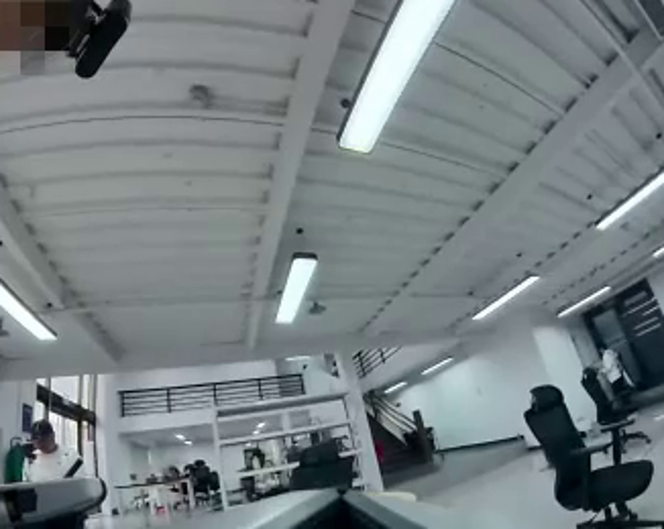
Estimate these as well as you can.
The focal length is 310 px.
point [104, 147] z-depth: 64.7 in.
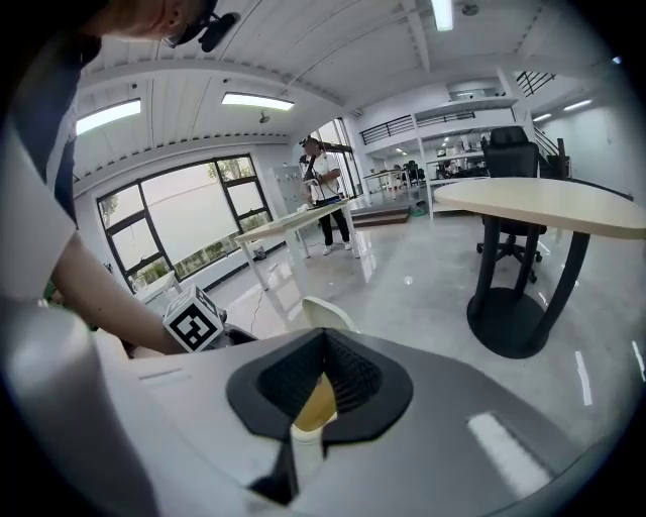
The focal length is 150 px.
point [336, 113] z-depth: 106.6 in.
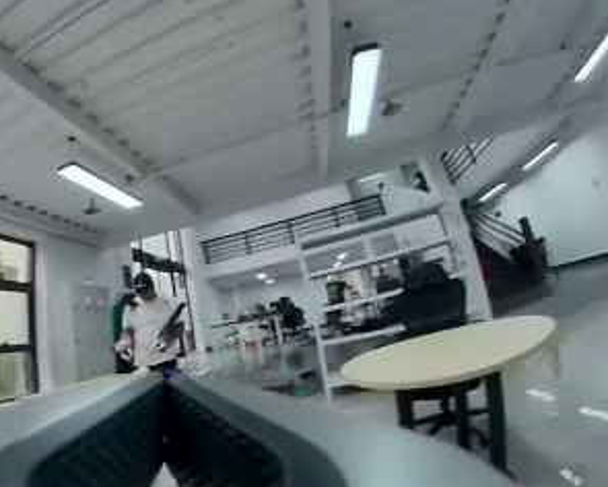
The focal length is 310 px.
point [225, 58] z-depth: 80.8 in.
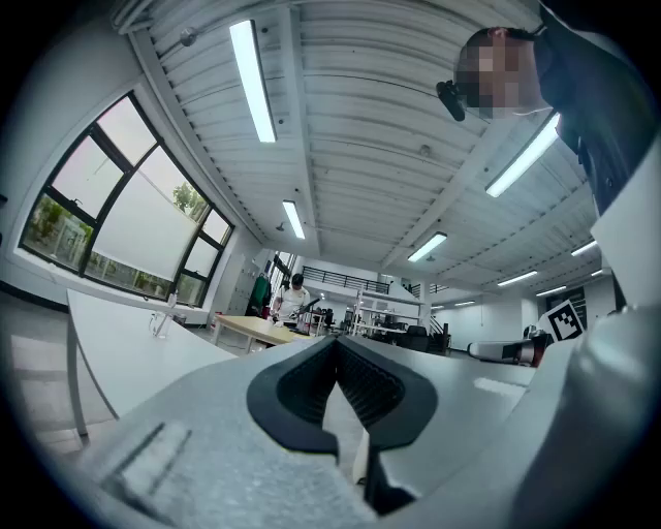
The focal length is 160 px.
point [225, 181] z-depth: 99.5 in.
